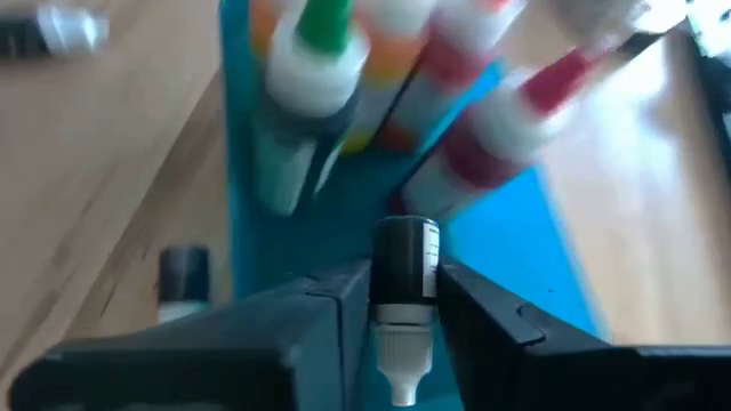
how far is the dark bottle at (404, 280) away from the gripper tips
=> That's about 12mm.
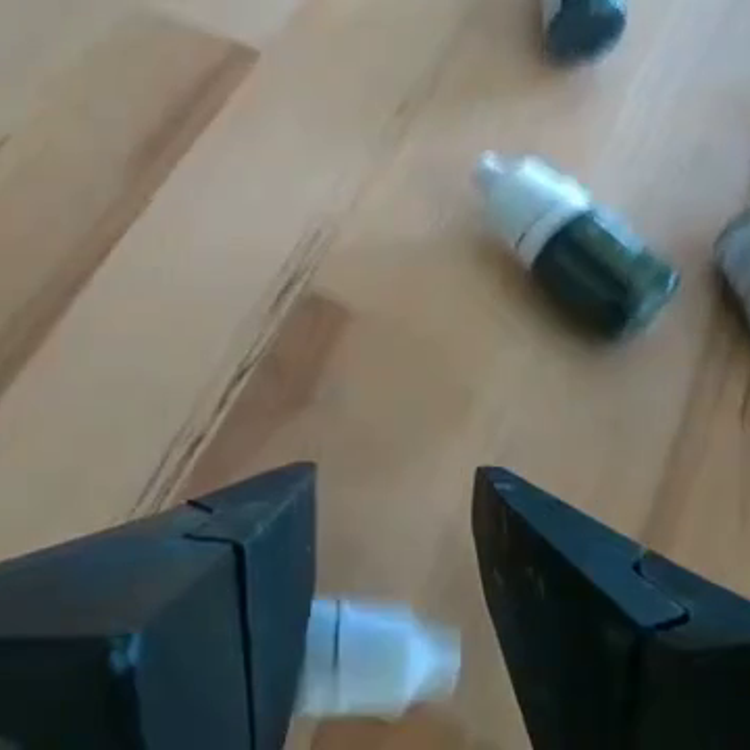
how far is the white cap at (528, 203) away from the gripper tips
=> That's about 68mm.
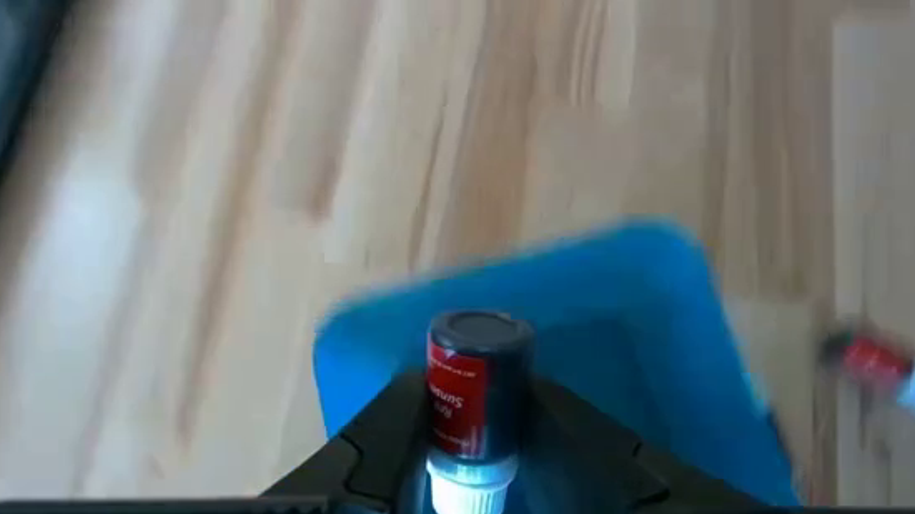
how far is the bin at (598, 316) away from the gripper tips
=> That's about 127mm.
